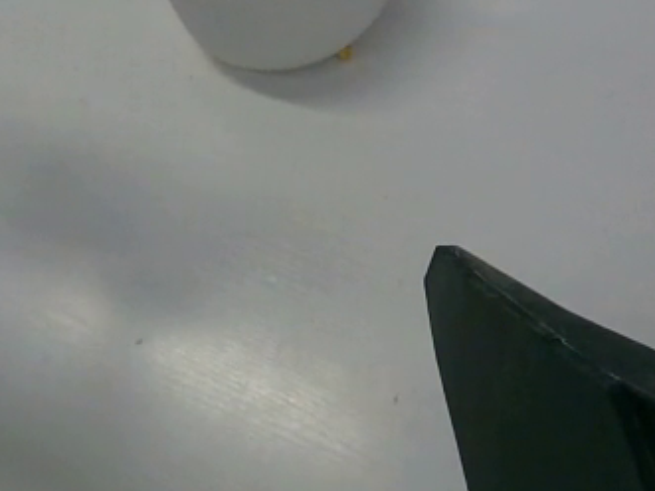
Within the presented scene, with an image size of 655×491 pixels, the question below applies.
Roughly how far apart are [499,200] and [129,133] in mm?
234

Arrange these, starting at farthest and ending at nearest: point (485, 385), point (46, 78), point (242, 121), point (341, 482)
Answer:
1. point (46, 78)
2. point (242, 121)
3. point (341, 482)
4. point (485, 385)

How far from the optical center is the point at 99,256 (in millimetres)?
464

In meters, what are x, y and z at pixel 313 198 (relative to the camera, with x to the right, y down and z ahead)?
(-0.009, -0.028, 0.458)

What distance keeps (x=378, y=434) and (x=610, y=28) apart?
10.74 inches

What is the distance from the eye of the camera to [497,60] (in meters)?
0.47

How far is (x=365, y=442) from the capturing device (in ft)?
1.32

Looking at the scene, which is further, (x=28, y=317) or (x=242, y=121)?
(x=242, y=121)

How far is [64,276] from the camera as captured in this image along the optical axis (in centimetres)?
46.2

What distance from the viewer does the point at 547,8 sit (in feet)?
1.58

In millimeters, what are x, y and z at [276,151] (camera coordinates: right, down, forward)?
(-32, -58, 473)

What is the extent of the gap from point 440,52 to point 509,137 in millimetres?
72

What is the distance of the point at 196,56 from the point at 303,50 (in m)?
0.09

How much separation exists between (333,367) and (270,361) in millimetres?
34

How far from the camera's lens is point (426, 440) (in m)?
0.40

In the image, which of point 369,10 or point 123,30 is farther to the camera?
point 123,30

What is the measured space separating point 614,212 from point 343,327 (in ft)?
0.51

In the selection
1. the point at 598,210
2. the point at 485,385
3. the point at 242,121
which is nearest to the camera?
the point at 485,385

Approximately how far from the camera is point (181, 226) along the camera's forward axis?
0.46 metres

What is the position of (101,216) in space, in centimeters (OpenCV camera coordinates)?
(-14.1, -1.7, 47.4)

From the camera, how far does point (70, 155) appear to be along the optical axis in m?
0.49

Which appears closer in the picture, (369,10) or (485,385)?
(485,385)

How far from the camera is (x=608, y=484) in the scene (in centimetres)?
8.4
